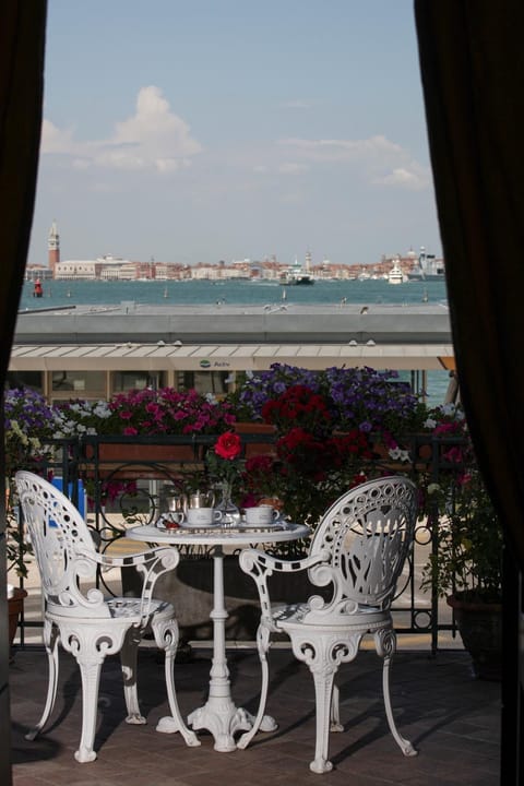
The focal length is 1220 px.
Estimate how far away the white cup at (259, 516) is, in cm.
447.7
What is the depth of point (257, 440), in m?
5.797
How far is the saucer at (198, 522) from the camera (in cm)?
439.8
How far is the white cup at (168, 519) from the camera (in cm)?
461.3
